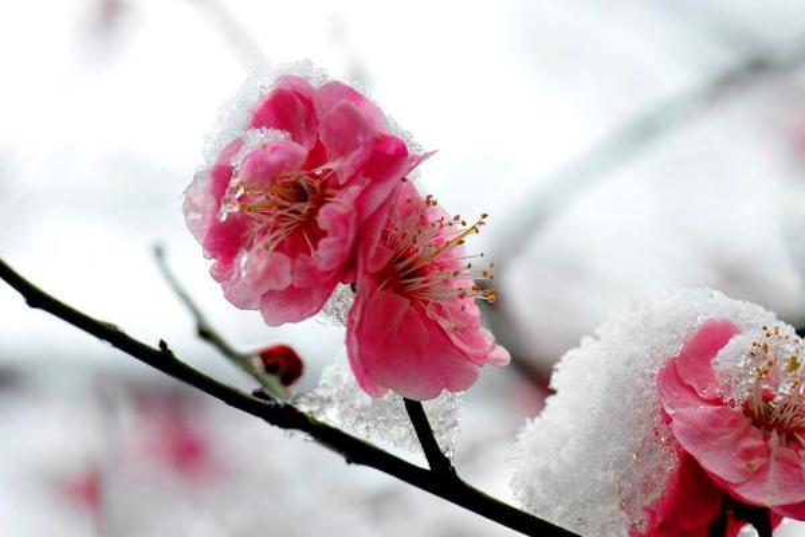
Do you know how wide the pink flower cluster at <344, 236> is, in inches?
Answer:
Approx. 0.9 in
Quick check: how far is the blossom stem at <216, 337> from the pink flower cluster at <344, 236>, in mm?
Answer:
Approx. 40 mm
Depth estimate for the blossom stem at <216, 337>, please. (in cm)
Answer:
Approx. 17.4 cm
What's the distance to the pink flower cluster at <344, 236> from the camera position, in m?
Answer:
Approx. 0.141 m
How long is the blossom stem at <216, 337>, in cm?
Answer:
Approx. 2.3 cm
